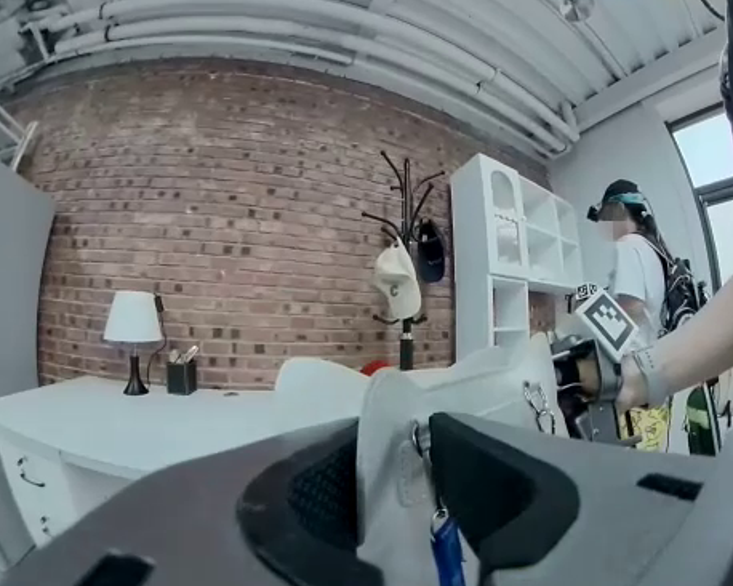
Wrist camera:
Which has more distance from the camera: the spot at (533, 132) or the spot at (338, 436)? -> My answer is the spot at (533, 132).
What is the direct line distance between the spot at (533, 132) and the spot at (324, 433)? -> That's roughly 2270 mm.
between the spot at (500, 258) and the spot at (496, 157) which is further from camera -> the spot at (496, 157)
